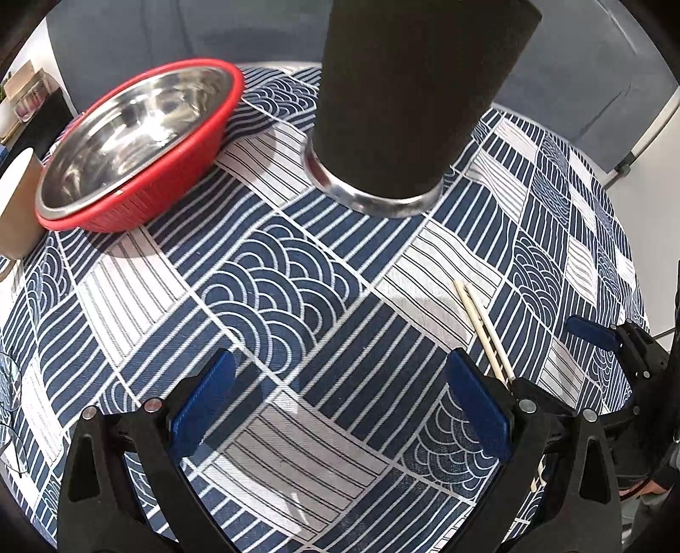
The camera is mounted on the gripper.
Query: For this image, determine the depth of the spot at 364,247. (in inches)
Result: I'd say 6 in.
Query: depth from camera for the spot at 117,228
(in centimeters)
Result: 12 cm from the camera.
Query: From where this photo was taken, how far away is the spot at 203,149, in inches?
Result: 5 in.
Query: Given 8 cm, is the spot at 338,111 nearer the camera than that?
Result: no
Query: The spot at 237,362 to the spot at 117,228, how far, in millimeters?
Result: I get 117 mm.
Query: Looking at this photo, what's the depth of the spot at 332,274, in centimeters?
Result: Depth: 15 cm.
